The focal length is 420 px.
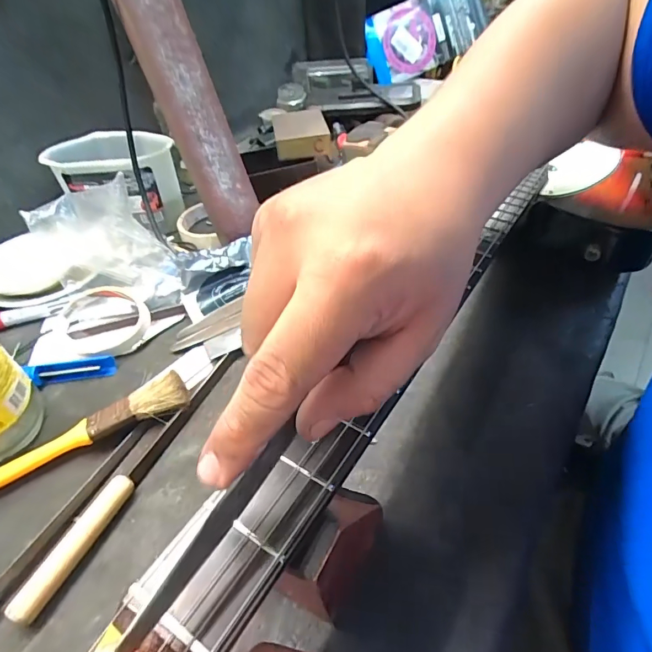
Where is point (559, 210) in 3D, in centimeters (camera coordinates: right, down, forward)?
(22.4, -11.1, 40.5)

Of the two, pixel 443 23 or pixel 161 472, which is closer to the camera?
pixel 161 472

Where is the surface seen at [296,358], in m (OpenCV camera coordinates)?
(-0.010, 0.011, 0.139)

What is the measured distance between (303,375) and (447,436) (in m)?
0.209

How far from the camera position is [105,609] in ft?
0.816

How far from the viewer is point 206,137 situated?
0.412 meters

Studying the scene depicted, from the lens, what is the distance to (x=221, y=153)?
0.423 m

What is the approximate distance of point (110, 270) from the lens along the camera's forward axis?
0.424m

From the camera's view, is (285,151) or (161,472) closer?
(161,472)

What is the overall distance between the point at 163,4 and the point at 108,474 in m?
0.383

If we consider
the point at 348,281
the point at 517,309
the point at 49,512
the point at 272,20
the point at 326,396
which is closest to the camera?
the point at 348,281

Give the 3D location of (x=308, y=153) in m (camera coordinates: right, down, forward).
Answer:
(-0.023, -0.222, 0.543)

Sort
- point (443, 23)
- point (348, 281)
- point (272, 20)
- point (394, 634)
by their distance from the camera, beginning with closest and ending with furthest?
point (348, 281) < point (394, 634) < point (272, 20) < point (443, 23)

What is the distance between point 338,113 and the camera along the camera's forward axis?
0.668 metres

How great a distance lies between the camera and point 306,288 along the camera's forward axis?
143 mm

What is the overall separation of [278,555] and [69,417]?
26.3 centimetres

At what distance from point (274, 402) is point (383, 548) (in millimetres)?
174

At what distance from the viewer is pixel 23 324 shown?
421mm

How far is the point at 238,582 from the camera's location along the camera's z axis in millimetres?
158

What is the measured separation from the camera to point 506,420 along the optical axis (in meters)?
0.329

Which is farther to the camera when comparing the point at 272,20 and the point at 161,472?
the point at 272,20

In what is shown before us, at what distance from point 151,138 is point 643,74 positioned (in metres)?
0.472

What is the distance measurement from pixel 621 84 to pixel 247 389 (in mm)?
328
